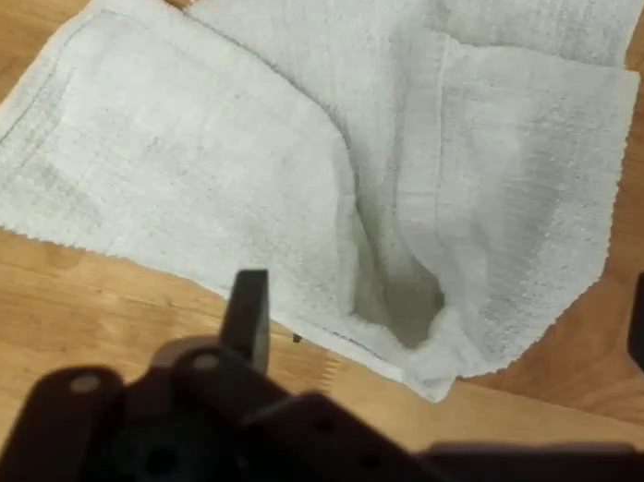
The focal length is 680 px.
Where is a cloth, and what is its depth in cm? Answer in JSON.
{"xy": [348, 126], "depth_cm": 28.2}
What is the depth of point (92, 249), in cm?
29.1
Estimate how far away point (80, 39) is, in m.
0.282
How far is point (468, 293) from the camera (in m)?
0.267
